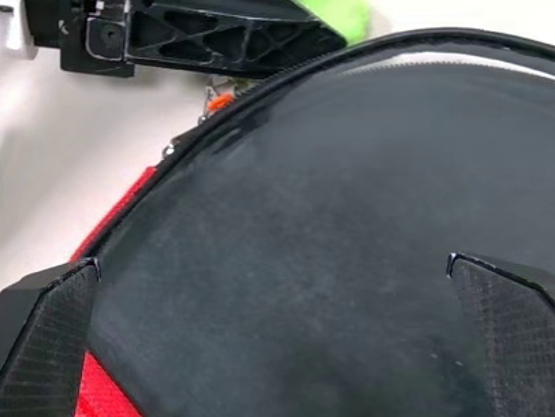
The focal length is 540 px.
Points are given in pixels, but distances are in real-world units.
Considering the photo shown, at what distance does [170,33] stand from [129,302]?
93 mm

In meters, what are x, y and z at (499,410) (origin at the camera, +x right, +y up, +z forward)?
(0.036, -0.033, 0.090)

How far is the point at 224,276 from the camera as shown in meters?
0.15

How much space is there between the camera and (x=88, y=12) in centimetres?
17.6

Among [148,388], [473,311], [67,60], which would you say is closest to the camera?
[473,311]

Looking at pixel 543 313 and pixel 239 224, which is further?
pixel 239 224

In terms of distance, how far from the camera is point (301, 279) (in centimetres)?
15.5

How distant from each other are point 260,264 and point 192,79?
10.4 cm

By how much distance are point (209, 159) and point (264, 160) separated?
0.059 feet

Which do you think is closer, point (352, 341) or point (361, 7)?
point (352, 341)

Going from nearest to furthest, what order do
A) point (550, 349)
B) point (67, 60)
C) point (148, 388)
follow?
point (550, 349) → point (148, 388) → point (67, 60)

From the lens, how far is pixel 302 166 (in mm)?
169

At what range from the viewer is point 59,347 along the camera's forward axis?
0.256 ft

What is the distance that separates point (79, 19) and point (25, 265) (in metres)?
0.09

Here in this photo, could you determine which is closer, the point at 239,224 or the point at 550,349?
the point at 550,349

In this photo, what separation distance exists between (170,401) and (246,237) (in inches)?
2.12

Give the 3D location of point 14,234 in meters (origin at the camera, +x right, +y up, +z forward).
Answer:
(-0.102, -0.010, 0.200)

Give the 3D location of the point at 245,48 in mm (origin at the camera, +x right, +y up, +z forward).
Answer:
(-11, 56, 191)

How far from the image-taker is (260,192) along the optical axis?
6.62 inches

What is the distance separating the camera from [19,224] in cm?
20.2

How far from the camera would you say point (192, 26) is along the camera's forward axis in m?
0.18

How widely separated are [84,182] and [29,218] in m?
0.03

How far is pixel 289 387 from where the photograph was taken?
0.423 feet
